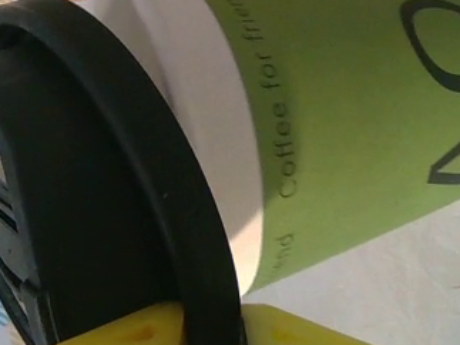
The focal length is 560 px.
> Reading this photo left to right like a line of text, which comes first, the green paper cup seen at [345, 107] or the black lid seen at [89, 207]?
the black lid
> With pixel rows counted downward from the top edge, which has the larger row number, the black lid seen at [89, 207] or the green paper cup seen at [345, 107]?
the black lid
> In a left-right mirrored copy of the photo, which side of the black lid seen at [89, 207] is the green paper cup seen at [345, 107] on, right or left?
left
